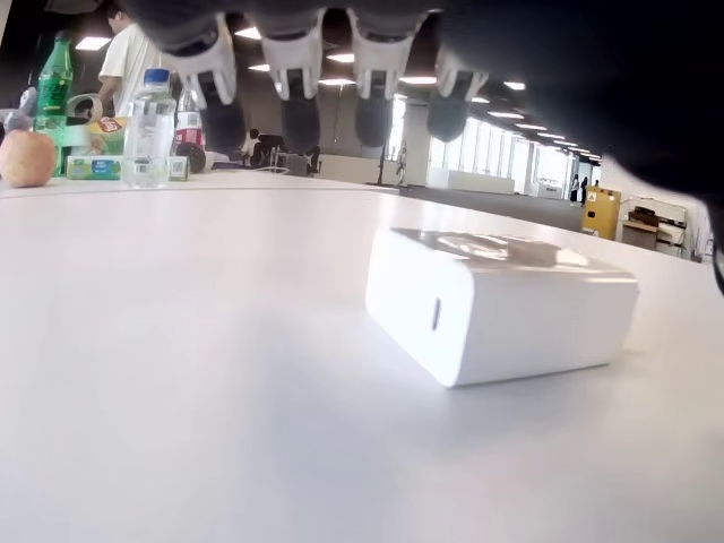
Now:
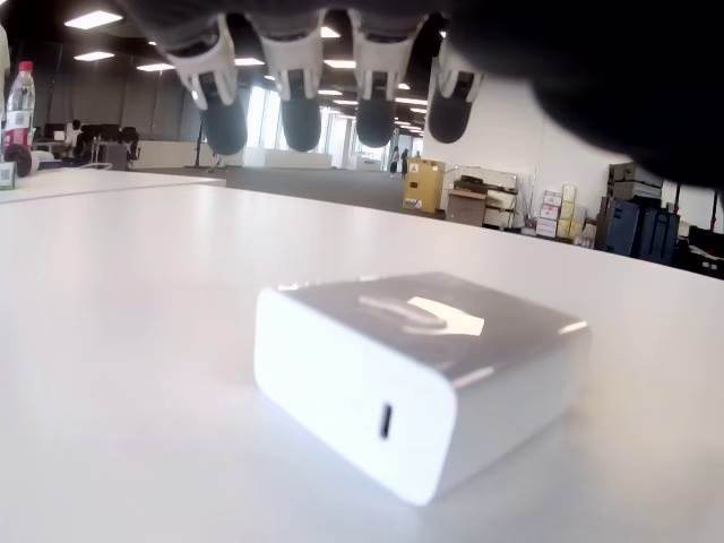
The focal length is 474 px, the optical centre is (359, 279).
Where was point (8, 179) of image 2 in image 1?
[181, 171]
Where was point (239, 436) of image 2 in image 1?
[337, 333]
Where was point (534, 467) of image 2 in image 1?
[562, 389]
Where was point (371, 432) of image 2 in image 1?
[426, 327]
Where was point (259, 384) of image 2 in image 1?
[366, 308]
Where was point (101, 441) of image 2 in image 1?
[232, 323]
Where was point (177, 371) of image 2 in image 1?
[306, 297]
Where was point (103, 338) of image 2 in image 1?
[254, 275]
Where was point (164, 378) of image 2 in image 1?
[295, 299]
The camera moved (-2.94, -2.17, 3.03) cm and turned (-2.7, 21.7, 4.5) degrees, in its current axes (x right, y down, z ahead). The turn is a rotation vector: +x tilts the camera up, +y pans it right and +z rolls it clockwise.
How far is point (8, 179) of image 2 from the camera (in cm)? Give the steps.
In image 1: (181, 171)
Lens distortion: too large to triangulate
Depth ~ 41.0 cm
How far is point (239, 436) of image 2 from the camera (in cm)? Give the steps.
In image 1: (337, 333)
Lens distortion: too large to triangulate
Depth ~ 9.4 cm
